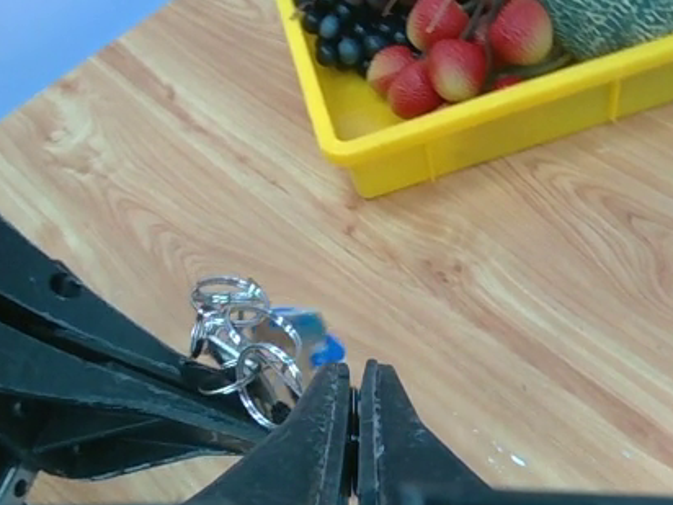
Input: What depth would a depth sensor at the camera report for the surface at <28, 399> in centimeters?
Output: 19.4
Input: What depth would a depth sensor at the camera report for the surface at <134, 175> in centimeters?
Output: 54.5
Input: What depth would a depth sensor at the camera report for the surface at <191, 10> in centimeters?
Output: 65.7
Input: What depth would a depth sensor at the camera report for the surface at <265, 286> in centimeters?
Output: 45.5
